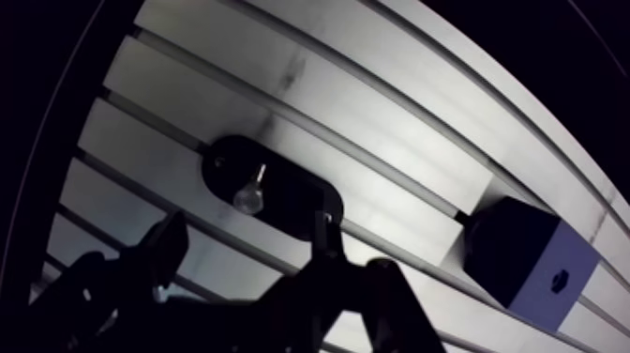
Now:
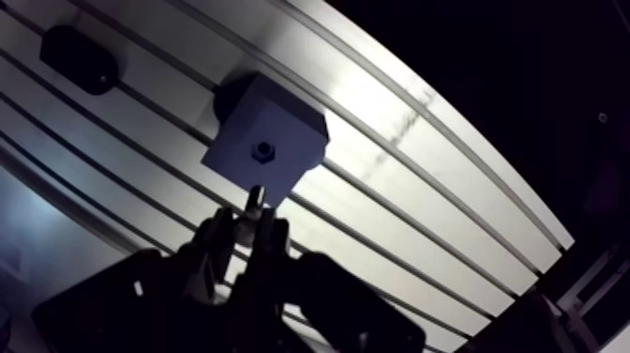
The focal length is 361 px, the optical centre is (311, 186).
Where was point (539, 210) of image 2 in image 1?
out of view
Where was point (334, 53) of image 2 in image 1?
[560, 168]
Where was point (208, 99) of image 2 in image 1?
[457, 233]
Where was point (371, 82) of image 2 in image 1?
[581, 190]
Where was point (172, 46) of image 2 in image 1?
[419, 171]
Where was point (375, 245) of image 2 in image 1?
[563, 337]
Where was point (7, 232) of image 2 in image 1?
out of view
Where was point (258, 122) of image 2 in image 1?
[561, 253]
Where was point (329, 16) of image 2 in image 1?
[557, 131]
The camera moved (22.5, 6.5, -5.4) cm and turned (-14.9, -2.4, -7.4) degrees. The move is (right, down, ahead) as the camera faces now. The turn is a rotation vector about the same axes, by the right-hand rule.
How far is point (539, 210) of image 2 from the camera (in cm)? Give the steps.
In image 1: out of view, so can't triangulate
Estimated depth ≈ 38.9 cm
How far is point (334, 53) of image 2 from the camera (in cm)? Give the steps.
In image 1: (560, 168)
Lens distortion: too large to triangulate
Estimated depth ≈ 30.8 cm
